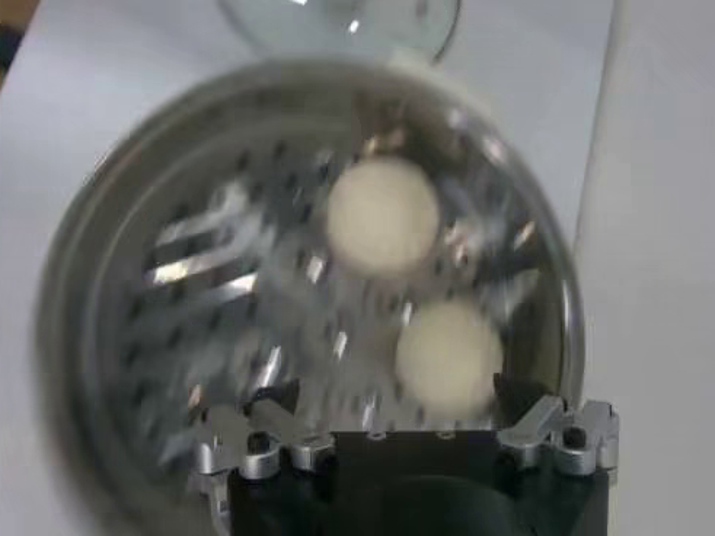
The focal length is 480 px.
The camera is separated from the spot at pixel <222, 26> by 48 cm.
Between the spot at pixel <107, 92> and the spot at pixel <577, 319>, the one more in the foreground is the spot at pixel <577, 319>.
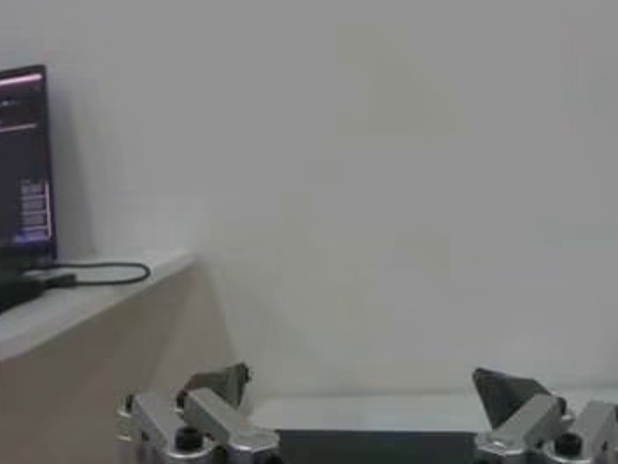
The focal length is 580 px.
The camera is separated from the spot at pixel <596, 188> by 64 cm.
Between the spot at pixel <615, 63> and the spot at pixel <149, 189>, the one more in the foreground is the spot at pixel <615, 63>.
